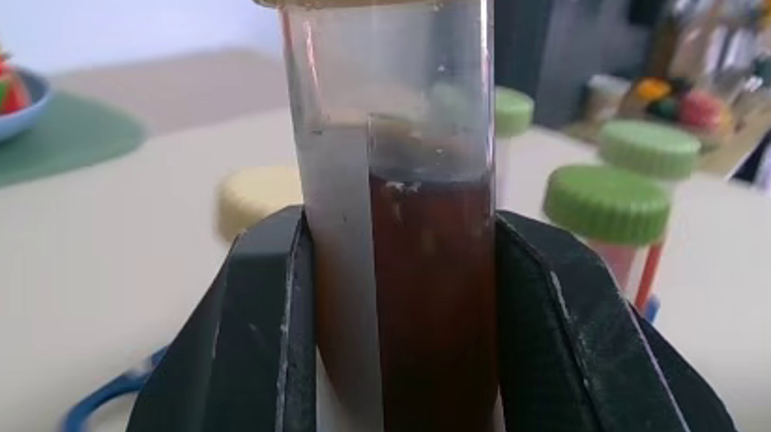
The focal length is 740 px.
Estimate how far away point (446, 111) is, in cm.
8.5
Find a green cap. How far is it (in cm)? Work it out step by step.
Position in the image: (607, 204)
Edge pixels: (547, 192), (667, 216)
Size in pixels = sqrt((667 - 547)**2 + (216 - 192)**2) = 122 px
Physical size ~ 3.4 cm
Distance = focal length * physical size / size in pixels = 740 * 3.4 / 122 = 20.6 cm
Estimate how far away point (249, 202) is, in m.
0.179
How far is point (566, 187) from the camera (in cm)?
21.8
